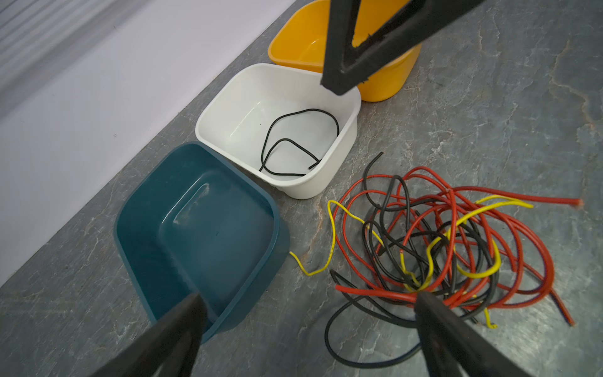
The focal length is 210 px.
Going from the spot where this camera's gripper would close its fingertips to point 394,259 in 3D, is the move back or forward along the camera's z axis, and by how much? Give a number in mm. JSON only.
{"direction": "forward", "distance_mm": 118}

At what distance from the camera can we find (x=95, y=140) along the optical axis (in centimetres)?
44.9

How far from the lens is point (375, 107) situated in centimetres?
32.8

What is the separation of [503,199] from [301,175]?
230 mm

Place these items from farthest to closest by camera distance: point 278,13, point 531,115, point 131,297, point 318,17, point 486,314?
point 278,13
point 318,17
point 131,297
point 531,115
point 486,314

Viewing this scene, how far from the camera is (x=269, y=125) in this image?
0.381 meters

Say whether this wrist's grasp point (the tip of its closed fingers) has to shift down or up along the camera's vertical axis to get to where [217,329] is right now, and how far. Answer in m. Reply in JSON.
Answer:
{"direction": "down", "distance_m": 0.070}

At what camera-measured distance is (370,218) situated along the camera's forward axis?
0.252m

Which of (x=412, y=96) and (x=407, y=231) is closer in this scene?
(x=407, y=231)

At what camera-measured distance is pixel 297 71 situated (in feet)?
1.038

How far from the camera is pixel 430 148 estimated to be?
271 mm

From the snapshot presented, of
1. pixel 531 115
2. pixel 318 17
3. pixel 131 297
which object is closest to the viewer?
pixel 531 115

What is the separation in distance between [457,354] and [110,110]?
627 millimetres

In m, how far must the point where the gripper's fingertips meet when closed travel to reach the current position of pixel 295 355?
0.168

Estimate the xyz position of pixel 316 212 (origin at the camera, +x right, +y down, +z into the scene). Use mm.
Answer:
(15, 33, 281)

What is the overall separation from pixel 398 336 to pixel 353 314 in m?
0.043

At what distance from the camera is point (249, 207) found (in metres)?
0.312

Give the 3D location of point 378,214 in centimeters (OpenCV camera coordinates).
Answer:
(8.8, 3.2, 25.5)

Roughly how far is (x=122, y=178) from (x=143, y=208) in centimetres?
20.7

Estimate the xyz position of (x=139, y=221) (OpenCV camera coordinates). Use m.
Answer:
(-0.249, 0.051, 0.318)

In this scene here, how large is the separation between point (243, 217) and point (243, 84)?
22.4 cm

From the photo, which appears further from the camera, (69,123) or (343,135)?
(69,123)

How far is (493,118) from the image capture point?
0.264m

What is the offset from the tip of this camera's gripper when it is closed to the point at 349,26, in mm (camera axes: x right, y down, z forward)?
(23, -127, 14)

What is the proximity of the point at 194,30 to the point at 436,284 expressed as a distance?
0.628m

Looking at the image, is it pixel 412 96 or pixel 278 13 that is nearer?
pixel 412 96

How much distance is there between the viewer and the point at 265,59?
0.492 metres
